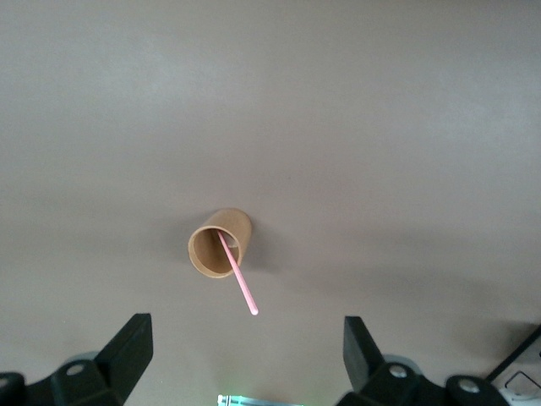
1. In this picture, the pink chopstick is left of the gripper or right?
left
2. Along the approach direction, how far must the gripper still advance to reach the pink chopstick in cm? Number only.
24.6
